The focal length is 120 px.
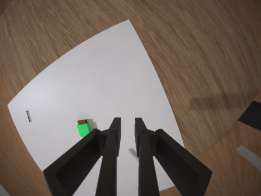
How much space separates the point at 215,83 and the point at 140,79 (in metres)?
0.171

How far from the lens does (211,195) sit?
99.4 centimetres

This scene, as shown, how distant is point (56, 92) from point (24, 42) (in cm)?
19.6

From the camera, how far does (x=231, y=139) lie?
34.17 inches

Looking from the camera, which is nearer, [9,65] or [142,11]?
[142,11]

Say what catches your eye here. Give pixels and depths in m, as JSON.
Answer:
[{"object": "plug", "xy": [83, 127], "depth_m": 0.234}]

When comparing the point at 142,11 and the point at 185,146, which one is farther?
the point at 185,146

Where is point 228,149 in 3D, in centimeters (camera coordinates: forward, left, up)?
(88.4, -101.3, -52.5)

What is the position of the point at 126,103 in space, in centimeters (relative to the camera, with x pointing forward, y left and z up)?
(23.7, 0.8, -1.1)

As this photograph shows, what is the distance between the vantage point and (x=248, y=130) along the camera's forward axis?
33.46 inches

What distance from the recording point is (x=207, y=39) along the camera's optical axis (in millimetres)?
211

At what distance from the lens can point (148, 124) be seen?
24.1cm

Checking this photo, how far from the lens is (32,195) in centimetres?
116.2

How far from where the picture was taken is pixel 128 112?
0.784 ft

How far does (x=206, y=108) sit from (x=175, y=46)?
5.89 inches

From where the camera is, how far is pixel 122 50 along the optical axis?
222 mm

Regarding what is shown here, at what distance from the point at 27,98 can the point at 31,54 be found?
0.389ft
